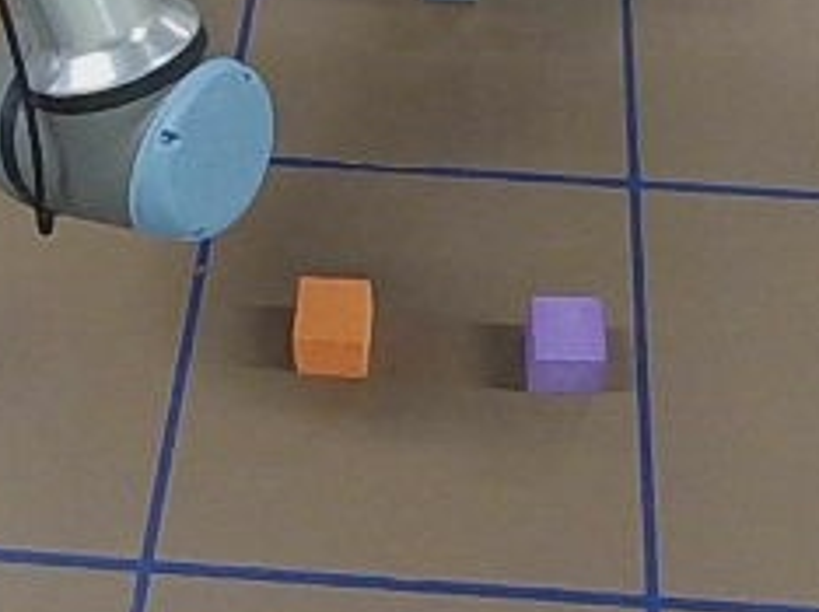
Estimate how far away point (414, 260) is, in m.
1.182
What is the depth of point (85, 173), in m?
0.797
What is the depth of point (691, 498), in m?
1.053
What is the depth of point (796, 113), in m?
1.285
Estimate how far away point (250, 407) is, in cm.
109.7
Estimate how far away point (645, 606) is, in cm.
100.1
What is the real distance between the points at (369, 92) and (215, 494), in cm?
44.1
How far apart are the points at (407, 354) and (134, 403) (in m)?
0.237
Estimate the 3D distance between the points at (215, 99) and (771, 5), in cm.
79.2
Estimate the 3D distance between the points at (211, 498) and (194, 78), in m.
0.421
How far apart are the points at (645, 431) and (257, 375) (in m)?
0.333
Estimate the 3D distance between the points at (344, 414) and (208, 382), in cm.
12.2
